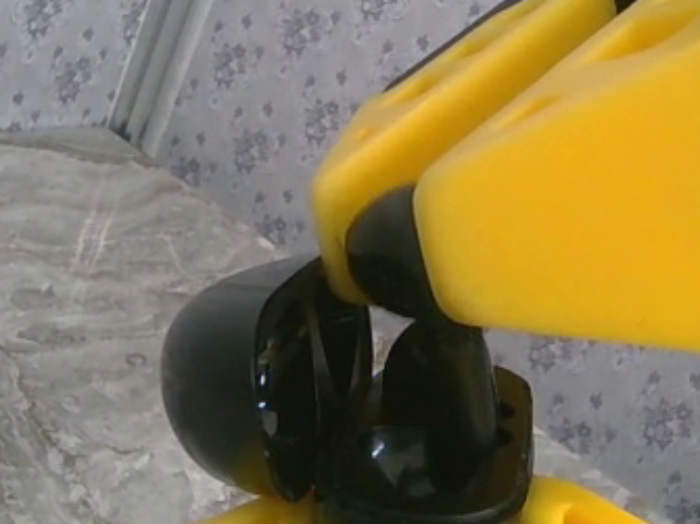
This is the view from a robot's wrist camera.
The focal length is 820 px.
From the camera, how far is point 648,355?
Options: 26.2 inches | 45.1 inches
26.2 inches
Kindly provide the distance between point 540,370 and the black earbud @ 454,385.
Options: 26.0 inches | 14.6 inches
26.0 inches
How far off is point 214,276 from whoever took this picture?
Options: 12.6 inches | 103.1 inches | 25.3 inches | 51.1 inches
25.3 inches
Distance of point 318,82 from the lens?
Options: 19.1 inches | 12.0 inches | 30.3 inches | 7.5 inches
30.3 inches
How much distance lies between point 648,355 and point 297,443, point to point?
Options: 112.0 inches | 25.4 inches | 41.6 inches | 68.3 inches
25.4 inches
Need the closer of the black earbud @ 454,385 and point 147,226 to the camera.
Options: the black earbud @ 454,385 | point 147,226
the black earbud @ 454,385
